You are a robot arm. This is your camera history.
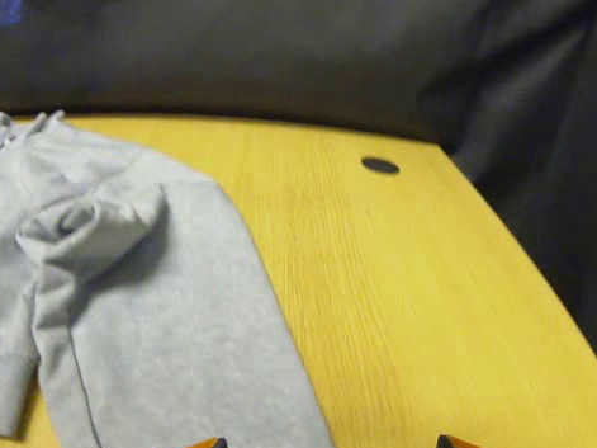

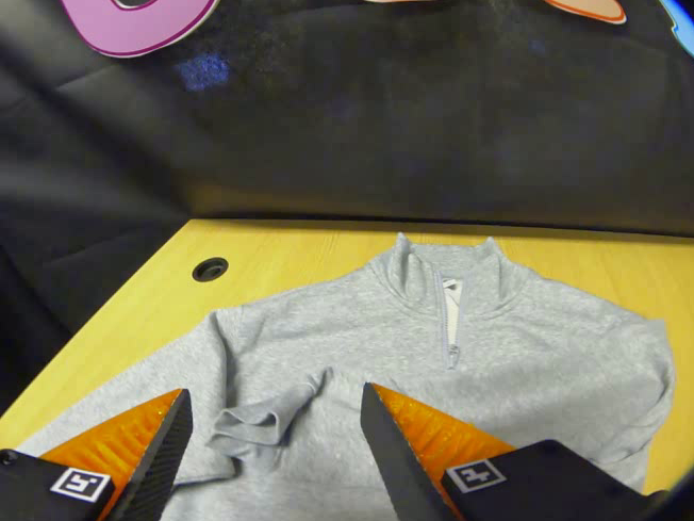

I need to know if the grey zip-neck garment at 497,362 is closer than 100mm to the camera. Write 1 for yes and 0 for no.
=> 0
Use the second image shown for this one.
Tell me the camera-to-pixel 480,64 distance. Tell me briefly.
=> About 289mm.
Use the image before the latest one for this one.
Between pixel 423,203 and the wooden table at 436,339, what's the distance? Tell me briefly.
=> I'd say 242mm.
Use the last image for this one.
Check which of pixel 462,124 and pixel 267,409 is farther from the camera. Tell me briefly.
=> That's pixel 462,124.
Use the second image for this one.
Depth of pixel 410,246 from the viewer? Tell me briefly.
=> Roughly 439mm.
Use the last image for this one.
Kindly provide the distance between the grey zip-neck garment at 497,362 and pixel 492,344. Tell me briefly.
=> Just about 24mm.
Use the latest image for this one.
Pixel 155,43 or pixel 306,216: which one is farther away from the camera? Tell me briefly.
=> That's pixel 306,216.
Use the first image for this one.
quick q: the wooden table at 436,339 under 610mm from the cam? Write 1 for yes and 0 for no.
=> 1
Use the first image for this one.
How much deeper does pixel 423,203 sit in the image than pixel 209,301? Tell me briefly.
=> Around 197mm, I think.
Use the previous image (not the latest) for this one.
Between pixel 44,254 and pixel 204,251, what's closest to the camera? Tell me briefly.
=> Should be pixel 44,254.
